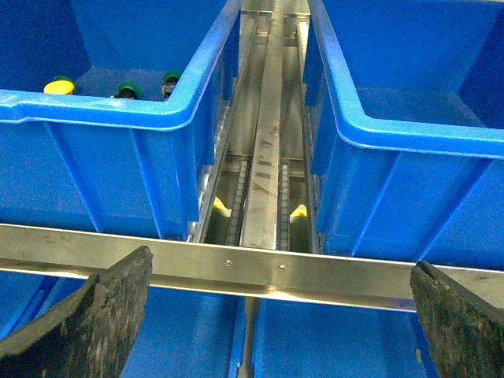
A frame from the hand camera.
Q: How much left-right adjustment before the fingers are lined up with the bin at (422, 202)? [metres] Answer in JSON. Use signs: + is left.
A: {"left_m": -0.132}
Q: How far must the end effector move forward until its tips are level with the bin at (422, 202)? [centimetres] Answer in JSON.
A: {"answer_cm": 14.0}
